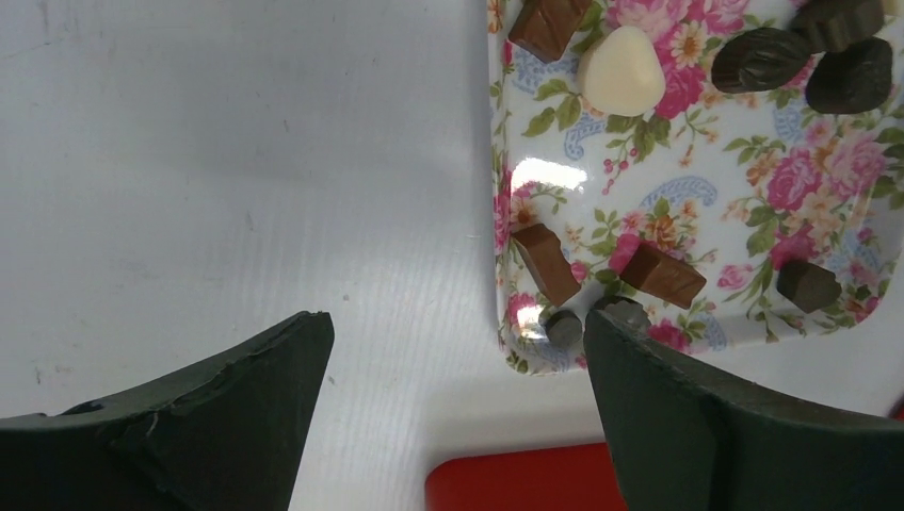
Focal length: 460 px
Taken left-right from the claw, the chocolate near 657,274 is located 97 mm to the right.
The side offset from the fingertips to the floral tray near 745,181 works out to 141 mm to the right.
For the fingertips to be even with the chocolate near 657,274, the arm must advance 56 mm.
Along the gripper's pointing direction, the floral tray lies ahead of the fingertips by 92 mm.
